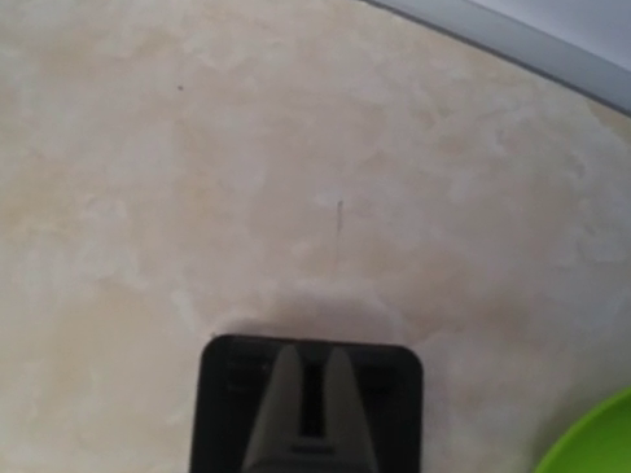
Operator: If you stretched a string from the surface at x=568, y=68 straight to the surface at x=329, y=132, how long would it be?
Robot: I get 0.107 m.
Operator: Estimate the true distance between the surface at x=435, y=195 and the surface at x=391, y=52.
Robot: Roughly 0.061 m in a straight line.
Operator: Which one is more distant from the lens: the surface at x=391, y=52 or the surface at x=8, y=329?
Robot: Looks like the surface at x=391, y=52.
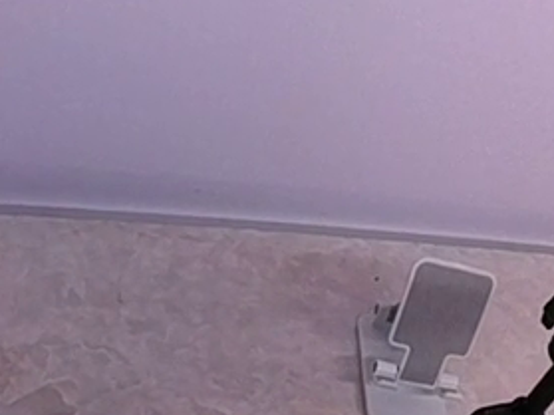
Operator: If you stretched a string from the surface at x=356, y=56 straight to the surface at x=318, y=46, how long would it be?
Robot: I get 0.035 m.
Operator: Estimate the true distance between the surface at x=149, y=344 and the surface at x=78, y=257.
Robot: Roughly 0.103 m in a straight line.
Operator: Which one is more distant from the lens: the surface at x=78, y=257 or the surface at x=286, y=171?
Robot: Looks like the surface at x=286, y=171.
